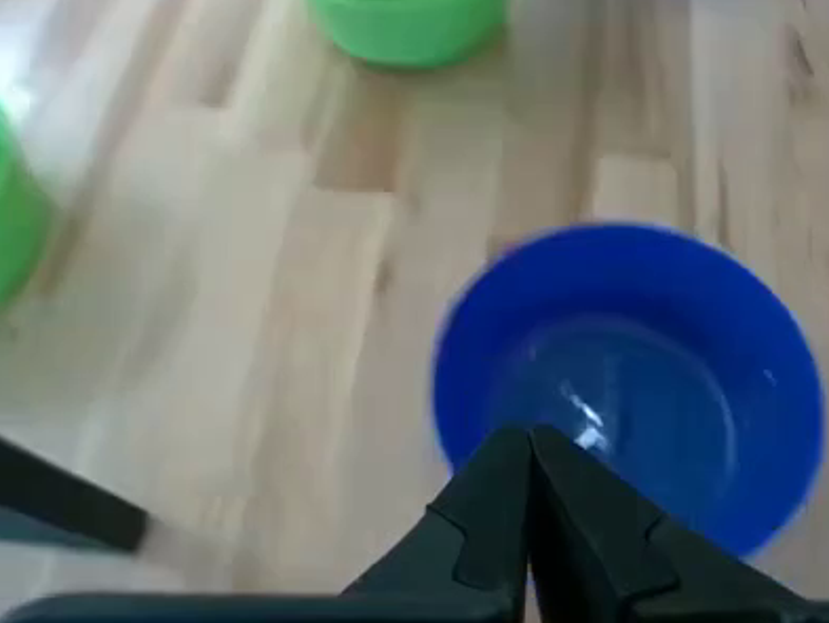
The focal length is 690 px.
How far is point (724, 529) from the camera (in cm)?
22.5
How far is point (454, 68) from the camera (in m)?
0.345
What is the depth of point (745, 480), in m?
0.236
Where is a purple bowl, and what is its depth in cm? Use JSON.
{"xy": [625, 398], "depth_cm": 26.0}
